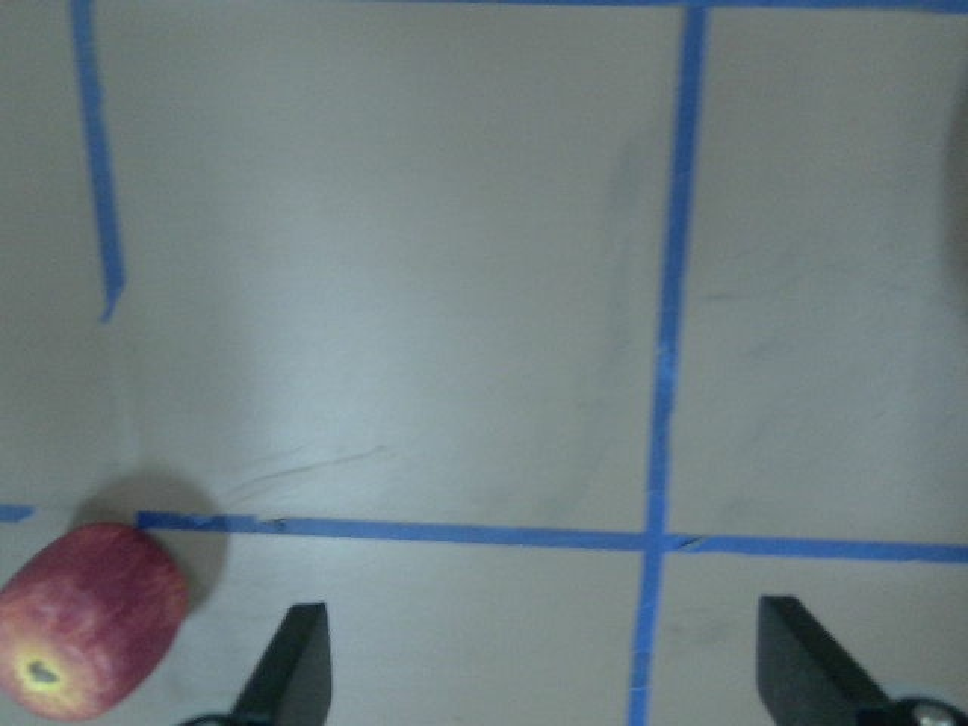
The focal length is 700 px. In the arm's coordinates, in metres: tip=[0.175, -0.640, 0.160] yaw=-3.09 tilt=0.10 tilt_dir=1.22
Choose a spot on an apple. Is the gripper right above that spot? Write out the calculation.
Apple: at (93, 611)
Where the gripper would land: (528, 418)
Offset right in the image ≈ -0.182 m
Offset up in the image ≈ -0.068 m
Image right, in the arm's axes = (cos(yaw), sin(yaw)) = (cos(-3.09), sin(-3.09)) = (-0.999, -0.052)
Image up, in the arm's axes = (-sin(yaw), cos(yaw)) = (0.052, -0.999)
Move = offset right × image right + offset up × image up = -0.182 × (-0.999, -0.052) + (-0.068) × (0.052, -0.999) = (0.178, 0.077) m
Goal = tip + move = (0.175, -0.640) + (0.178, 0.077) = (0.353, -0.563) m
Length of the move = √(0.178² + 0.077²) = 0.194 m
Lined up (within 0.02 m)? 0.194 ≥ 0.02, so no
